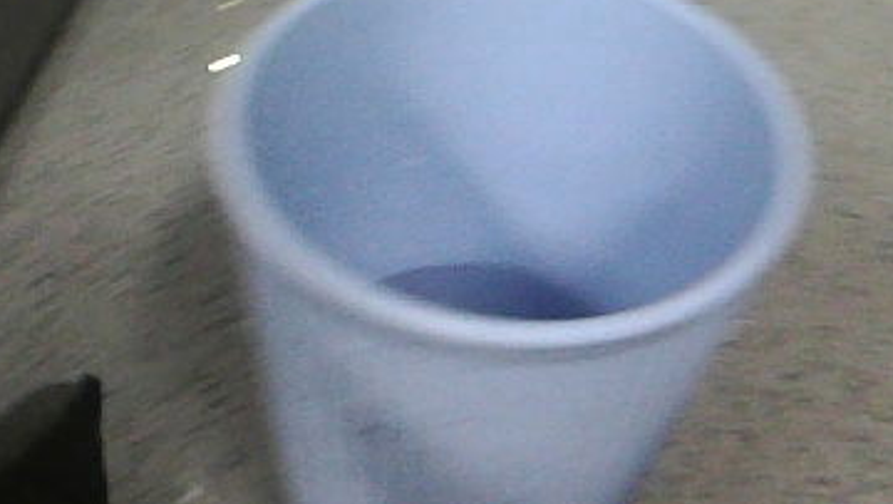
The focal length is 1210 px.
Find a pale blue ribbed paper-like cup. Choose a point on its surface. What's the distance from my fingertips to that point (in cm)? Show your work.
Where the fingertips would meet: at (582, 467), depth ~ 11.7 cm
Pale blue ribbed paper-like cup: at (512, 177), depth ~ 22.4 cm
Ahead = object depth - fingertip depth = 22.4 - 11.7 = 10.7 cm
Right of the fingertips ~ -1.2 cm
Down from the fingertips ~ -2.4 cm
Straight-line distance = sqrt(ahead**2 + right**2 + down**2) = sqrt(10.7**2 + (-1.2)**2 + (-2.4)**2) = 11.0 cm
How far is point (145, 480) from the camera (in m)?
0.24
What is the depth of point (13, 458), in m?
0.10
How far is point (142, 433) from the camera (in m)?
0.25
